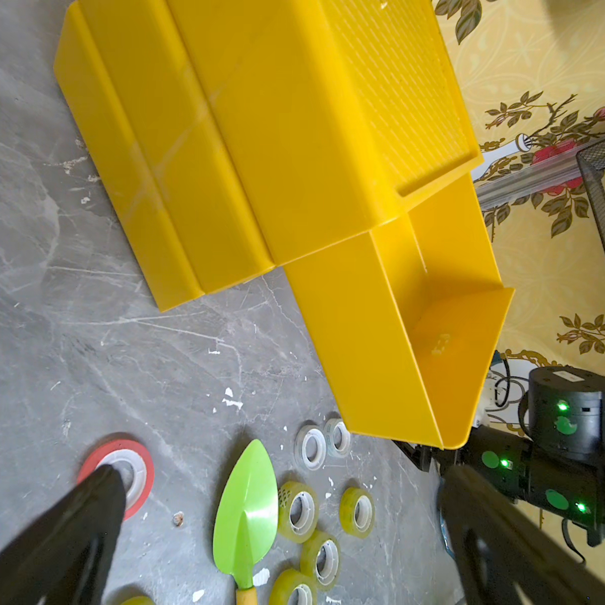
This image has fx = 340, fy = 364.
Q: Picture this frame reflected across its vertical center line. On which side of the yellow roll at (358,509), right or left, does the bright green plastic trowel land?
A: Right
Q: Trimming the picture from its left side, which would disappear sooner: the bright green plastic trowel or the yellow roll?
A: The bright green plastic trowel
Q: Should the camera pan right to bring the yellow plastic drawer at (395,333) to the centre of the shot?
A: Yes
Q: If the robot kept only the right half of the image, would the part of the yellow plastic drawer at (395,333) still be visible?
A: Yes
